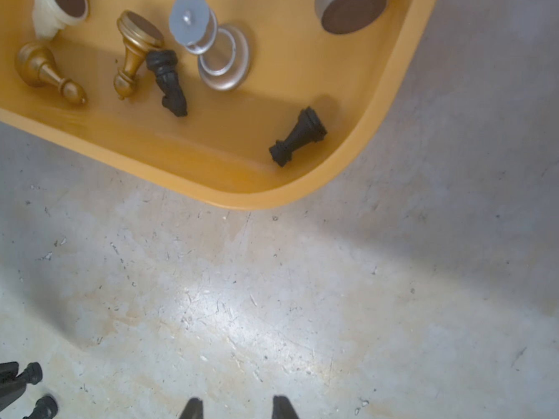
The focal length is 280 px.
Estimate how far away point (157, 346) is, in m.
0.21
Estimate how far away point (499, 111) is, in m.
0.12
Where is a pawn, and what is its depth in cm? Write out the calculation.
Location: (308, 131)
Opposite edges: (271, 153), (319, 119)
Apparent span = √((319 - 271)² + (153 - 119)²) = 59 px
True span ≈ 2.8 cm
Depth = focal length × true span / apparent span = 280 × 2.8 / 59 = 13.3 cm
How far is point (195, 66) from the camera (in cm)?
16.2
